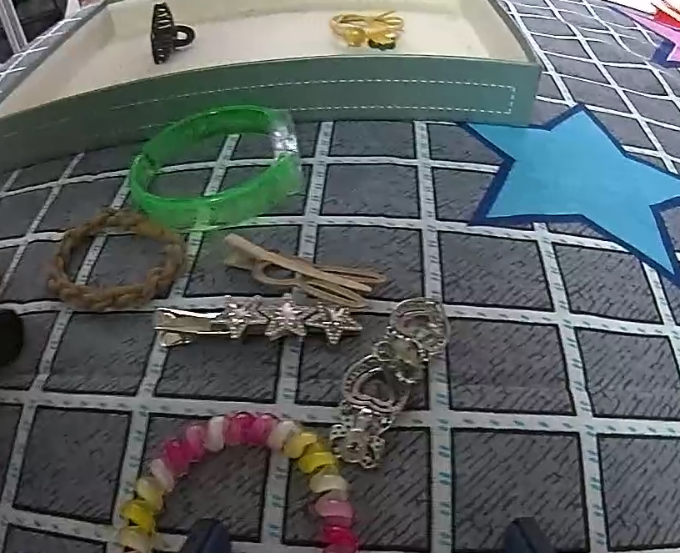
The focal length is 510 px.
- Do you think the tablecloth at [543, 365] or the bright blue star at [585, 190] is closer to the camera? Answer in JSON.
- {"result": "tablecloth"}
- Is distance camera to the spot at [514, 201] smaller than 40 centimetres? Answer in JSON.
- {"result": true}
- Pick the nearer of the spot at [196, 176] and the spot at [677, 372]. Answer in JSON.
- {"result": "spot at [677, 372]"}
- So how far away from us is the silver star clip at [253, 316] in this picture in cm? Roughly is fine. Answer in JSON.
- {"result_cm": 15}
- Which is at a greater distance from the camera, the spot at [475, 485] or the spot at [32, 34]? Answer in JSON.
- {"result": "spot at [32, 34]"}
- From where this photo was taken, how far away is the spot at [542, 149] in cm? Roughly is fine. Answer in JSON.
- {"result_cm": 22}
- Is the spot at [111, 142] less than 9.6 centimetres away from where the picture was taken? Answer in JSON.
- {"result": false}
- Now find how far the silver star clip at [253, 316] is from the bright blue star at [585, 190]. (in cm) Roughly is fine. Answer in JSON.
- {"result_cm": 15}
